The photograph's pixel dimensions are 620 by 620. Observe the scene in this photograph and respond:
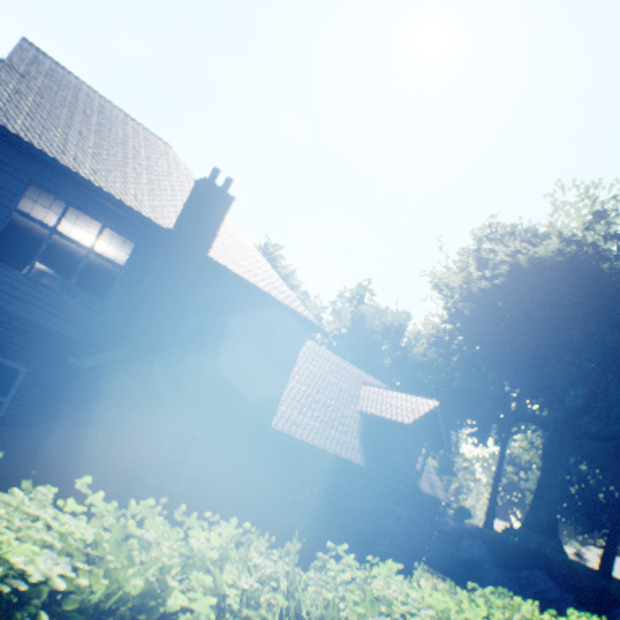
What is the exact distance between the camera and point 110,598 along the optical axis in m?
3.19

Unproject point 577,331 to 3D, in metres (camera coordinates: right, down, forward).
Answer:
(20.18, 1.52, 39.61)

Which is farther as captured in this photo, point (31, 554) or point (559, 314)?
point (559, 314)

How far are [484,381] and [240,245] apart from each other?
39.7 m

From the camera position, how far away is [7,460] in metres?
11.5

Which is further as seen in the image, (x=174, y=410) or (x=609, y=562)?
(x=609, y=562)

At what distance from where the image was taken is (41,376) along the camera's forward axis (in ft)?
38.8

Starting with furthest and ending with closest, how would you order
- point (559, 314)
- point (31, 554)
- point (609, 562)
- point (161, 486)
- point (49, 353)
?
point (559, 314), point (609, 562), point (161, 486), point (49, 353), point (31, 554)

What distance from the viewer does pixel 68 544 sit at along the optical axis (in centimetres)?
304

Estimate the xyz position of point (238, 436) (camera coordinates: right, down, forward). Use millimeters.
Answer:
(-2106, 3683, 15409)

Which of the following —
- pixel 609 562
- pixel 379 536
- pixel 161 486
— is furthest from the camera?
pixel 609 562

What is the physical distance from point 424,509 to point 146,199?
53.1ft

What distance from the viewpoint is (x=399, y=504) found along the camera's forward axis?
20.4 m

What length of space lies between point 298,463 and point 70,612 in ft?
46.7

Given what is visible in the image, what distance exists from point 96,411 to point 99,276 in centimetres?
1199

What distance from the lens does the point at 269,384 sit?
52.6 ft

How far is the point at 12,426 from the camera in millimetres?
11500

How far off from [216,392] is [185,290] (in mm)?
3247

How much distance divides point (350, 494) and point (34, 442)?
35.4ft

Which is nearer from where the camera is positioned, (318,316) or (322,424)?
(322,424)

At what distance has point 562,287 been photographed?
40.8m

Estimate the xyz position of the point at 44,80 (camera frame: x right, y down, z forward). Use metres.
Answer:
(-7.55, -6.55, 14.30)

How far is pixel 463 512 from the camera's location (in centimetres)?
4312
